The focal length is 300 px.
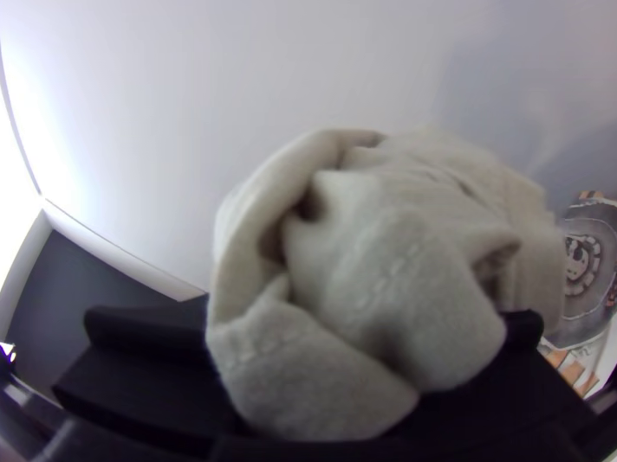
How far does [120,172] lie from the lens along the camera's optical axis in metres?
0.66

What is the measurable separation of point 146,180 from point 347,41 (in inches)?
22.90

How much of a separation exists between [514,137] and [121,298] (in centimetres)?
200.0

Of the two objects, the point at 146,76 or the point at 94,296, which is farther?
the point at 94,296

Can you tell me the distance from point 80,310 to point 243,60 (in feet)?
6.00

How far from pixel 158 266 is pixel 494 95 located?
1.35 m

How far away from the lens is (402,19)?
0.864 feet

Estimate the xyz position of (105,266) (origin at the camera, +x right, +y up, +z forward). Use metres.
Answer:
(-1.277, -0.267, 1.557)

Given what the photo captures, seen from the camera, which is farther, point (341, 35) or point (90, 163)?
point (90, 163)

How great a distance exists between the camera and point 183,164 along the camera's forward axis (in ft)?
1.89

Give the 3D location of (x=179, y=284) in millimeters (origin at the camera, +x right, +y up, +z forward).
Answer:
(-637, -278, 1373)

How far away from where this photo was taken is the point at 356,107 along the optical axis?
1.266 feet

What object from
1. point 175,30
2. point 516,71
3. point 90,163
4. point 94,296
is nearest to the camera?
point 516,71

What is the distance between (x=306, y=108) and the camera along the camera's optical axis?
1.327ft

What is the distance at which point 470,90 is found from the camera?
1.036 feet

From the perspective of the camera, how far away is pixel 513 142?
14.22 inches

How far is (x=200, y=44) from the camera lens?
0.34 meters

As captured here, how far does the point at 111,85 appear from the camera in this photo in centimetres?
41.9

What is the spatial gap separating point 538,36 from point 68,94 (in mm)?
855

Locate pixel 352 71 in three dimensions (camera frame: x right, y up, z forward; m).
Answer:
(0.056, 0.203, 0.339)

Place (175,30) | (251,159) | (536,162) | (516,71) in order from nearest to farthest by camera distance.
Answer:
(516,71) → (175,30) → (536,162) → (251,159)

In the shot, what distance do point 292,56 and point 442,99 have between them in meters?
0.21

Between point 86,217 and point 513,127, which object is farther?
point 86,217
